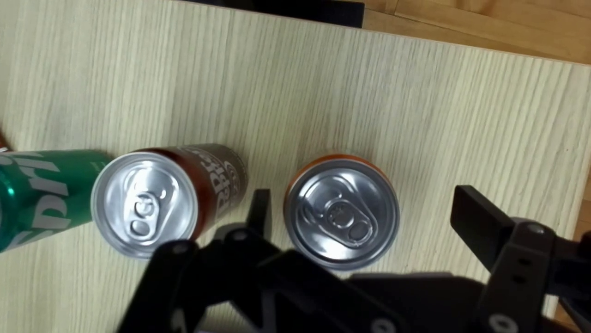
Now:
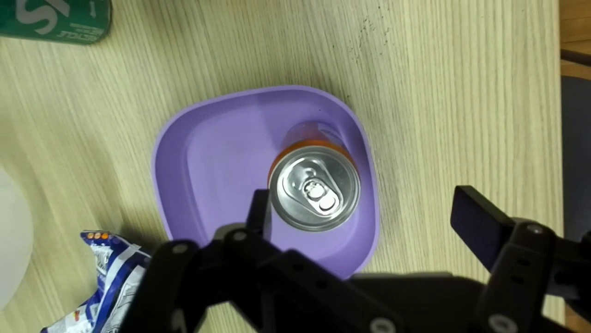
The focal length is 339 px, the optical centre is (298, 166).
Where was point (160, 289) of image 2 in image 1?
on the gripper
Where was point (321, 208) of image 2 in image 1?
moved
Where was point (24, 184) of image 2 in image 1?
out of view
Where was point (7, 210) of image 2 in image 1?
out of view
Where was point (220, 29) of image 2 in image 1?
hidden
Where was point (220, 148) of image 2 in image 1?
out of view
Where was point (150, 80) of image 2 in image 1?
[110, 265]
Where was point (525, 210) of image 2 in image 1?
out of view
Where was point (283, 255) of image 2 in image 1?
on the gripper
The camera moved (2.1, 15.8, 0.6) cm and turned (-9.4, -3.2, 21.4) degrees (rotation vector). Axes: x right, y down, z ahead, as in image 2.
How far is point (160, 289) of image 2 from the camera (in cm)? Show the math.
In image 1: it moves with the camera, so can't triangulate
Depth by eye ~ 9.1 cm
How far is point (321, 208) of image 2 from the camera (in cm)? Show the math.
In image 1: it moved, so can't triangulate
Depth by eye ~ 20.1 cm
